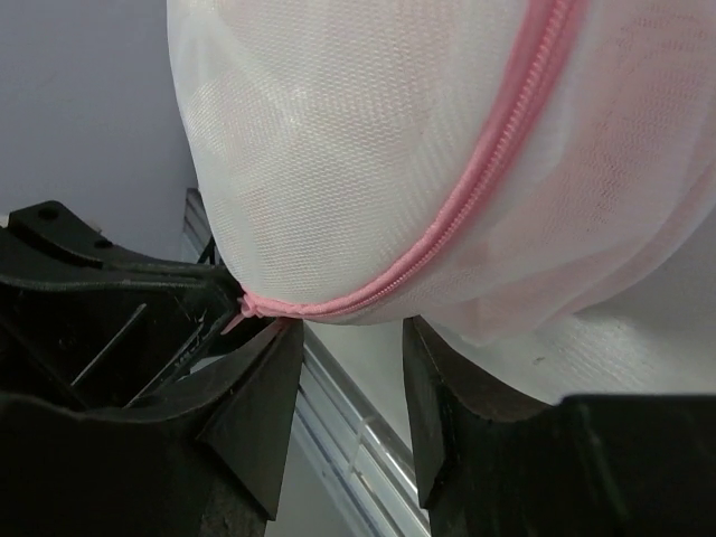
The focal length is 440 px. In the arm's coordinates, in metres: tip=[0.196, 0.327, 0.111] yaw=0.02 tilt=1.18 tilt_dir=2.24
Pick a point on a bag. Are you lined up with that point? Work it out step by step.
Bag: at (481, 167)
Going straight down, the gripper lands at: (527, 304)
Offset right in the picture ≈ 0.073 m, after correcting for the viewing angle (in raw pixels, the point is left of the landing spot)
Offset up in the picture ≈ 0.041 m
Picture right, in the arm's axes = (cos(yaw), sin(yaw)) = (cos(0.02), sin(0.02)) = (1.000, 0.020)
Picture up, in the arm's axes = (-sin(yaw), cos(yaw)) = (-0.020, 1.000)
Move = offset right × picture right + offset up × picture up = 0.073 × (1.000, 0.020) + 0.041 × (-0.020, 1.000) = (0.072, 0.042) m
Goal = tip + move = (0.196, 0.327) + (0.072, 0.042) = (0.268, 0.369) m
Distance to move = √(0.072² + 0.042²) = 0.083 m
Lined up (within 0.02 m)? 0.083 ≥ 0.02, so no
